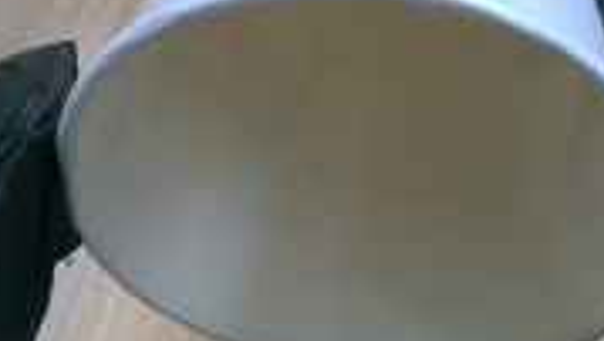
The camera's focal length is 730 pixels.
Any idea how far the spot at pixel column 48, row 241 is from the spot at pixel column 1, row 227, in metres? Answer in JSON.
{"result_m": 0.012}

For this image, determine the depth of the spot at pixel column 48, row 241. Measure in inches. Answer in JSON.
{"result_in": 3.2}

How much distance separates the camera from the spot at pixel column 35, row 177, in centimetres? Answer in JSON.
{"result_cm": 7.6}

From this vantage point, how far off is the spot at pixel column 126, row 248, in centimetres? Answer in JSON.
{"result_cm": 8.7}

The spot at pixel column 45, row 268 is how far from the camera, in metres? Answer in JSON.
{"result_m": 0.082}

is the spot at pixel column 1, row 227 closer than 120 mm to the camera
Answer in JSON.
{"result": true}

